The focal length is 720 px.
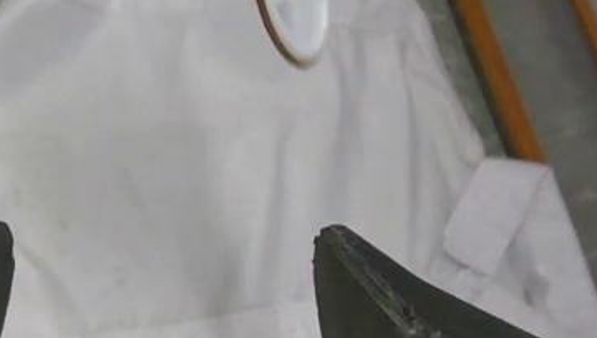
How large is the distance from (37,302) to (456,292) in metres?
0.292

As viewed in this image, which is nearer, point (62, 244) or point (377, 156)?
point (62, 244)

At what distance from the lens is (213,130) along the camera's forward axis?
17.48 inches

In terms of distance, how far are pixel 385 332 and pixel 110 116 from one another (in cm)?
33.0

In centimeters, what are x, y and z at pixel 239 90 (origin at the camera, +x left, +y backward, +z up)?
(3.9, -46.6, 5.1)

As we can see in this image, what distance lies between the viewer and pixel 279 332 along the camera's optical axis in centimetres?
41.7

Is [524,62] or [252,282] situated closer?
[252,282]

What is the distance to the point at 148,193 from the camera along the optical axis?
0.403 meters

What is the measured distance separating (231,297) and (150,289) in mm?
49

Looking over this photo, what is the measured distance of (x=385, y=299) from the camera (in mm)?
103

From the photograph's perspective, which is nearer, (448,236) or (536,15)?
(448,236)

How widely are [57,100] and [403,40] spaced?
30.3cm

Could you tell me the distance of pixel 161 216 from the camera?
0.403m

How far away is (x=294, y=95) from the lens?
0.490 metres

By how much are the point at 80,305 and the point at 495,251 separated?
31.0cm

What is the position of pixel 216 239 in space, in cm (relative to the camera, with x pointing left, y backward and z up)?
(4.9, -41.7, -4.1)

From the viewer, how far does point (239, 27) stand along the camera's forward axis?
47.4 cm

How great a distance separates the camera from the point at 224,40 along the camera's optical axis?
18.47 inches

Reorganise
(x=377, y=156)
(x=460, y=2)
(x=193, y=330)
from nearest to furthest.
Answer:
1. (x=193, y=330)
2. (x=377, y=156)
3. (x=460, y=2)

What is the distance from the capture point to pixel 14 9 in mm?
367

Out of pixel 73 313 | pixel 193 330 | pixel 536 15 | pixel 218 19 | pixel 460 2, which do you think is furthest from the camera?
pixel 536 15

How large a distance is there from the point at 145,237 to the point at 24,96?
0.101 m

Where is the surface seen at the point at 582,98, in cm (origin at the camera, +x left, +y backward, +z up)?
(-25.6, -70.1, 6.5)
